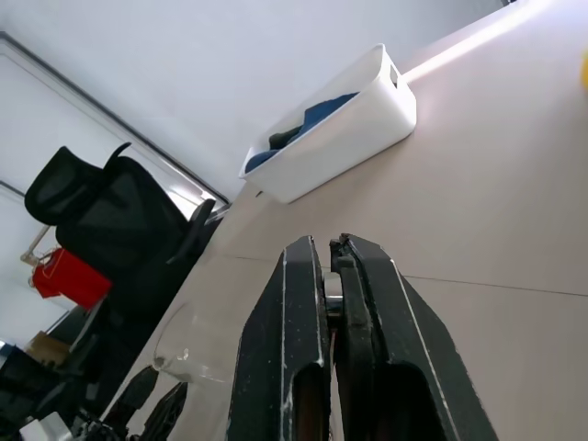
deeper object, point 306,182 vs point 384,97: point 306,182
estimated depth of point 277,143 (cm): 53.3
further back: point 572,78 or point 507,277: point 572,78
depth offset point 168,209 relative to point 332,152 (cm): 64.0
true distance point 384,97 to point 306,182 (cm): 16.0
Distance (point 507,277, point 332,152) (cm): 25.6
